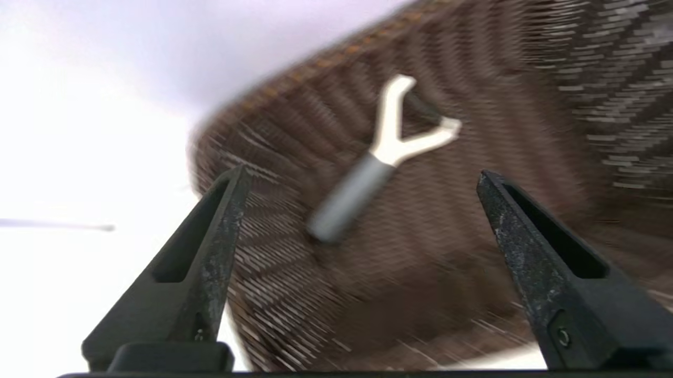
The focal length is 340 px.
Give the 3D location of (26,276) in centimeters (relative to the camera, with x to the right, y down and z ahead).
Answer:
(-35.0, 9.6, 37.9)

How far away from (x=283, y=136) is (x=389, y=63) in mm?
102

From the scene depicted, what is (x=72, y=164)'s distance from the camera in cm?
34.8

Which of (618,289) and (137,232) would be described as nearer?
(618,289)

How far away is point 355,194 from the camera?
0.28 m

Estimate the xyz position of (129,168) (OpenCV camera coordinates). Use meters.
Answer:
(-0.227, -0.025, 0.370)

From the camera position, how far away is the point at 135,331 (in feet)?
0.22

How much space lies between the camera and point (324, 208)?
29.8cm

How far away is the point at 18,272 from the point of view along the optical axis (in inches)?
14.93

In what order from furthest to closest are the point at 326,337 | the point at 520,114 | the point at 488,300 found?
the point at 520,114, the point at 326,337, the point at 488,300

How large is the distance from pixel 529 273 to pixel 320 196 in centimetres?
22.7

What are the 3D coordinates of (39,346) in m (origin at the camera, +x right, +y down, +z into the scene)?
(-0.332, 0.174, 0.376)

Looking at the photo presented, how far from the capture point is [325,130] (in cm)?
28.9

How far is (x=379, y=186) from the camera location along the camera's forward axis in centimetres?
29.1

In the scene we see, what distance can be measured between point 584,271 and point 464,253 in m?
0.19

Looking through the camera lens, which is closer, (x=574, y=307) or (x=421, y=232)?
(x=574, y=307)

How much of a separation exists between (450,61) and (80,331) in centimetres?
45.5

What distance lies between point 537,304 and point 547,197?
0.20 metres

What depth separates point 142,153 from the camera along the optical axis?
1.172ft

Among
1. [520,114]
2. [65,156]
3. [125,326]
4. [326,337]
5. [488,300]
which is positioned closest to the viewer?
[125,326]

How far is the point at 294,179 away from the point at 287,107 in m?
0.09

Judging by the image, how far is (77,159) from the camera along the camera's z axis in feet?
1.13

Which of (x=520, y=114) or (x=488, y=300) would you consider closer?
(x=488, y=300)
